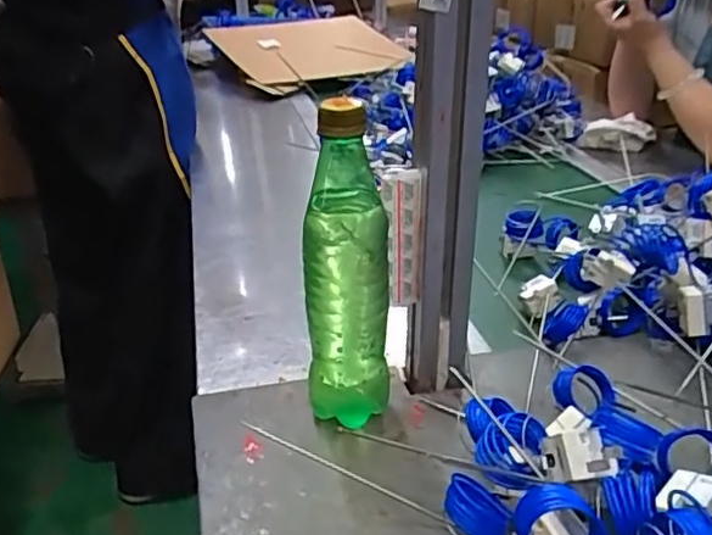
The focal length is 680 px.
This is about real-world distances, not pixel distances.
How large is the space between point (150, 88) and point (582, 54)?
4.851ft

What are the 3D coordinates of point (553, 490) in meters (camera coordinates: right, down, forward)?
(0.109, 0.123, 0.378)

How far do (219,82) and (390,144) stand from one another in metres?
0.846

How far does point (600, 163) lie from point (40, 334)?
1.454 metres

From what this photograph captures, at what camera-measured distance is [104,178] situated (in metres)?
1.124

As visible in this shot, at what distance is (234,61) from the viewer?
5.033ft

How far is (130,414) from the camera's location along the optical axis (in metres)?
1.463

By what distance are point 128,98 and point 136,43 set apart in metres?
0.084

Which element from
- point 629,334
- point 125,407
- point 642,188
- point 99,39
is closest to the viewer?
point 629,334

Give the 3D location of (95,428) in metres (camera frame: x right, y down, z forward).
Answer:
(-0.588, 0.363, 1.531)

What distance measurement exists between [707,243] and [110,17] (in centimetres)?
84.9

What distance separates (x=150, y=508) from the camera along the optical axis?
59.11 inches

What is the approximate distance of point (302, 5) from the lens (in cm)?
199.3

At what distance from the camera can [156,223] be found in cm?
112.0

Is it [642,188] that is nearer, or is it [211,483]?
[211,483]

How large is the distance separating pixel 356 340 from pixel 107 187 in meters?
0.786

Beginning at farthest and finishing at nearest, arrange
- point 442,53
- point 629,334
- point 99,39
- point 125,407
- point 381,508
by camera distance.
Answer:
point 125,407 > point 99,39 > point 629,334 > point 442,53 > point 381,508

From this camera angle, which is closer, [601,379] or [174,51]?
[601,379]

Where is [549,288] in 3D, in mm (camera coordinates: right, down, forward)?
(192, 20, 679)

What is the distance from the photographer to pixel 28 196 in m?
1.441

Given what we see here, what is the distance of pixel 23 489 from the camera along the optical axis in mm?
1589

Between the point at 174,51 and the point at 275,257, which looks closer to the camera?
the point at 174,51

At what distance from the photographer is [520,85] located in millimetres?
1195
